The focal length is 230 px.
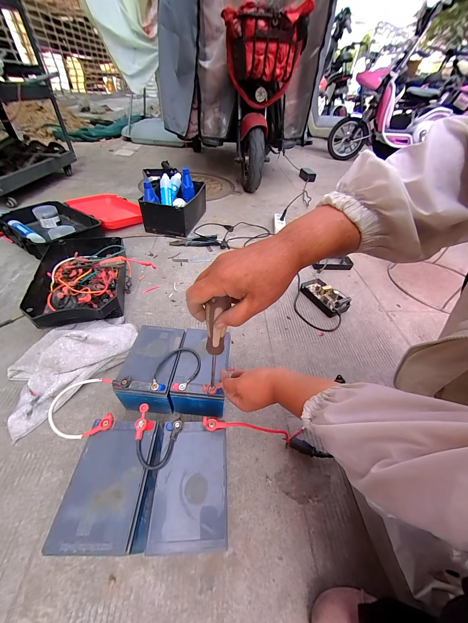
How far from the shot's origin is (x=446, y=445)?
0.162 meters

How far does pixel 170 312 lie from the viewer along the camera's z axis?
0.676 meters

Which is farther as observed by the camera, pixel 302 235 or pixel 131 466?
pixel 131 466

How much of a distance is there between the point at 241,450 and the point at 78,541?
0.261 metres

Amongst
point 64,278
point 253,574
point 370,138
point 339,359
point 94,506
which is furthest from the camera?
point 370,138

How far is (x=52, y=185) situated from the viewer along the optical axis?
1.353 meters

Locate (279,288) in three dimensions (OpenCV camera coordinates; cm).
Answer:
(4.9, -2.5, 24.7)

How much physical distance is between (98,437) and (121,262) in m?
0.484

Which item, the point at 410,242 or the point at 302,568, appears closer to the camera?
the point at 410,242

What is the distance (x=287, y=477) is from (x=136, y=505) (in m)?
0.255

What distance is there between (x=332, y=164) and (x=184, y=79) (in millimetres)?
1438

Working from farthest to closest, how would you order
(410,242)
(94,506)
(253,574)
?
1. (253,574)
2. (94,506)
3. (410,242)

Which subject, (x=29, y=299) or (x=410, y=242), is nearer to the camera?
(x=410, y=242)

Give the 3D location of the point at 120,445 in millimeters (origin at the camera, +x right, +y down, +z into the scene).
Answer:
(-172, 203, 347)

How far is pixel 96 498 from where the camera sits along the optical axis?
0.988ft

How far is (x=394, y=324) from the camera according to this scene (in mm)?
692

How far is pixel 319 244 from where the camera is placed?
0.768ft

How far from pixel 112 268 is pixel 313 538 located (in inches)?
29.38

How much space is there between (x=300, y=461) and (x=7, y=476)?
20.25 inches

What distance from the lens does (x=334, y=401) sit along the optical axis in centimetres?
24.6

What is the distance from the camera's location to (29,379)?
496mm

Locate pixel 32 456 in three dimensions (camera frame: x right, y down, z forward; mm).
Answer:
(-364, 262, 412)

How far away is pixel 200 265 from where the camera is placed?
2.771 ft
